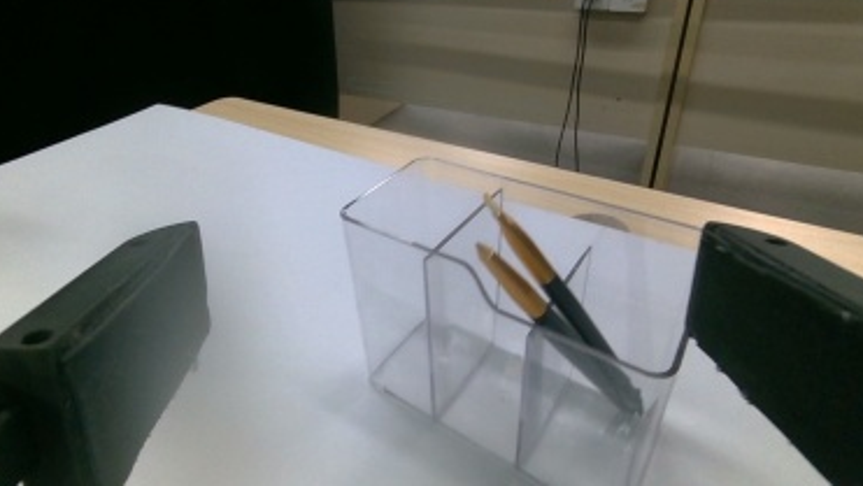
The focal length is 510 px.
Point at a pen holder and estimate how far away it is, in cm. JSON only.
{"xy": [473, 363], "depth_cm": 19.4}
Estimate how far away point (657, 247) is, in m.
0.186
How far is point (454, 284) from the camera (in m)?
0.179
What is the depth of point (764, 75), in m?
1.197
